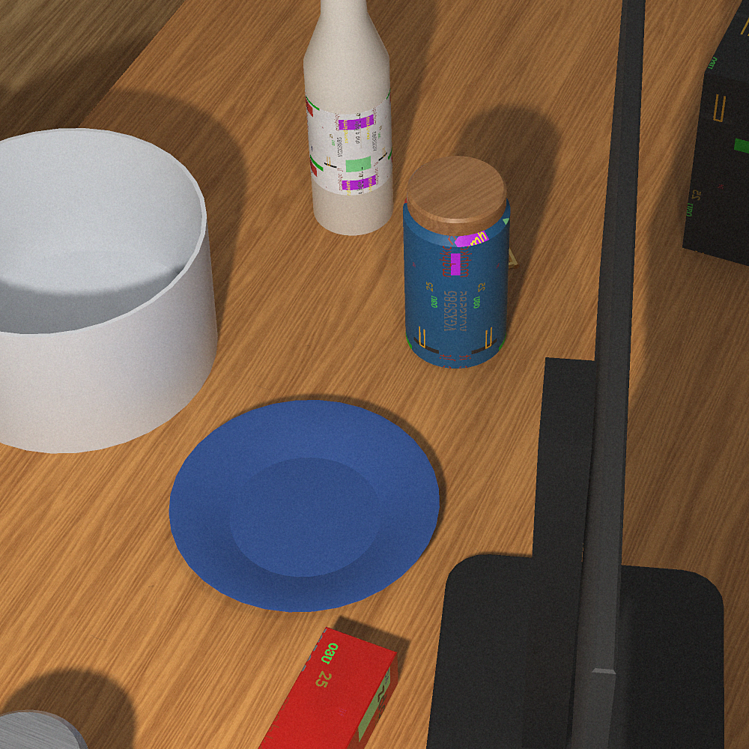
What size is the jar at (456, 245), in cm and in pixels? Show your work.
Actual size ≈ 14.9 cm
Edge pixels: (456, 156), (456, 368)
Size in the image = 368 - 156 = 212 px
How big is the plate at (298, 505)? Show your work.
Actual size ≈ 17.1 cm
Edge pixels: (169, 505), (439, 505)
Size in the image = 439 - 169 = 270 px
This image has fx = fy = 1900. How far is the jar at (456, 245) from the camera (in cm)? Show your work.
Depth = focal length × actual size / size in the image = 1900 × 14.9 / 212 = 133.5 cm
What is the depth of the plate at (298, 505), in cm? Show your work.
Depth = focal length × actual size / size in the image = 1900 × 17.1 / 270 = 120.3 cm
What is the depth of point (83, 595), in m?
1.18
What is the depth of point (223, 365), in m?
1.31
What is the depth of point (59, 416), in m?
1.23
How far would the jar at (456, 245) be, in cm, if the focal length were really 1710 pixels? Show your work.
Depth = focal length × actual size / size in the image = 1710 × 14.9 / 212 = 120.2 cm
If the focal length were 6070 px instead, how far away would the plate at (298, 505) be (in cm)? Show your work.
Depth = focal length × actual size / size in the image = 6070 × 17.1 / 270 = 384.4 cm
